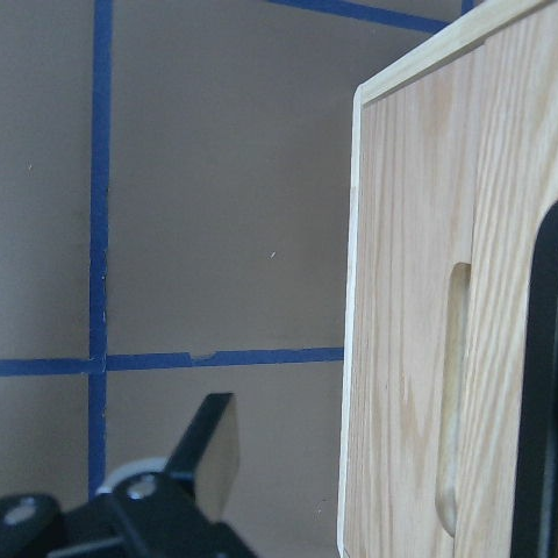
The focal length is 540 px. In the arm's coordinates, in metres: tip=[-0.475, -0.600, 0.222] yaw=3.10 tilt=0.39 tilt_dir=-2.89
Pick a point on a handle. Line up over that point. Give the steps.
Handle: at (553, 385)
Spot straight below the gripper: (262, 307)
Gap right in the picture: about 0.024 m
Gap up in the picture: about 0.014 m (measured parallel to the ground, though from here the point appears below the landing spot)
Picture right, in the arm's axes = (cos(yaw), sin(yaw)) = (cos(3.10), sin(3.10)) = (-0.999, 0.042)
Picture up, in the arm's axes = (-sin(yaw), cos(yaw)) = (-0.042, -0.999)
Move = gap right * picture right + gap up * picture up = 0.024 * (-0.999, 0.042) + 0.014 * (-0.042, -0.999) = (-0.025, -0.013) m
Goal = tip + move = (-0.475, -0.600) + (-0.025, -0.013) = (-0.500, -0.613) m
Length of the move = sqrt((-0.025)^2 + (-0.013)^2) = 0.028 m
Already lined up (within 0.02 m)? 0.028 >= 0.02, so no
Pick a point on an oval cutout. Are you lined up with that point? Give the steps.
Oval cutout: at (451, 394)
Spot straight below the gripper: (262, 307)
Gap right in the picture: about 0.056 m
Gap up in the picture: about -0.024 m
Picture right, in the arm's axes = (cos(yaw), sin(yaw)) = (cos(3.10), sin(3.10)) = (-0.999, 0.042)
Picture up, in the arm's axes = (-sin(yaw), cos(yaw)) = (-0.042, -0.999)
Move = gap right * picture right + gap up * picture up = 0.056 * (-0.999, 0.042) + (-0.024) * (-0.042, -0.999) = (-0.055, 0.026) m
Goal = tip + move = (-0.475, -0.600) + (-0.055, 0.026) = (-0.530, -0.574) m
Length of the move = sqrt((-0.055)^2 + 0.026^2) = 0.061 m
Lined up (within 0.02 m)? 0.061 >= 0.02, so no
